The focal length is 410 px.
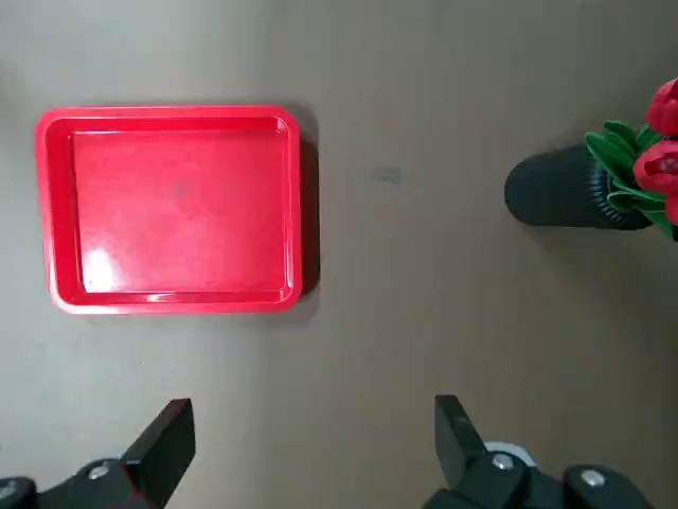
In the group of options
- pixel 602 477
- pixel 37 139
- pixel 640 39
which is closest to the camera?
pixel 602 477

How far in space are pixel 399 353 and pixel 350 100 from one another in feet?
1.165

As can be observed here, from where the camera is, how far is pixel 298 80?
21.30 inches

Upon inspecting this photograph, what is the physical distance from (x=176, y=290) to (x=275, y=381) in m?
0.189

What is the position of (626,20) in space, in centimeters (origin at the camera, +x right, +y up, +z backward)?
(38.1, 31.4, -54.3)

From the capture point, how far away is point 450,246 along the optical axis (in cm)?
56.9

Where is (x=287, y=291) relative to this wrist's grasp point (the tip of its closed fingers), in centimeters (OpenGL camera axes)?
(-6.1, 0.9, -38.9)

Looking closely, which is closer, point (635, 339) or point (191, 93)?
point (191, 93)

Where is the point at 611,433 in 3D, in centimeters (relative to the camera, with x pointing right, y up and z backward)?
(40.1, -26.1, -60.1)

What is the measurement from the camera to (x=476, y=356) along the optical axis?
58.5cm

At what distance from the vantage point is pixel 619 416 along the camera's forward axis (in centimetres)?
59.9

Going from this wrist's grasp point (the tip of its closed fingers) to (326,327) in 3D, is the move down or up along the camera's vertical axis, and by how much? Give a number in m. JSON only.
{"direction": "down", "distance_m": 0.045}

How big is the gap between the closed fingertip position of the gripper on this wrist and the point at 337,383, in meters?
0.447

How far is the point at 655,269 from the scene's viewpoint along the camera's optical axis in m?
0.578

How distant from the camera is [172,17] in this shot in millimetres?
529

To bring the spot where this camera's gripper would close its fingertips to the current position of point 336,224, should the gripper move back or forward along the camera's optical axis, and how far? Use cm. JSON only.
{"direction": "forward", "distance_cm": 40.6}

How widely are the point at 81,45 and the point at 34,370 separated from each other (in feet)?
1.468

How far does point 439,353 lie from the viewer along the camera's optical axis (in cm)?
58.3

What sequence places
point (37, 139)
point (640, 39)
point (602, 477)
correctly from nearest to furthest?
1. point (602, 477)
2. point (37, 139)
3. point (640, 39)

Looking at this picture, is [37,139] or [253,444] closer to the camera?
[37,139]

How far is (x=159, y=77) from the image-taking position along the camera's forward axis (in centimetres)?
53.6

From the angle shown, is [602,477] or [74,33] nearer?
[602,477]

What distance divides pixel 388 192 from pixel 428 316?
7.18 inches

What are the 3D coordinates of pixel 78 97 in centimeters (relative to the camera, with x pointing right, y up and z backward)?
(-34.5, 21.0, -53.6)

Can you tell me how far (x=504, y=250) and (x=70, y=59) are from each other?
2.081 feet

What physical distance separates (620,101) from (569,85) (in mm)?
74

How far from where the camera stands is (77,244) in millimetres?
554
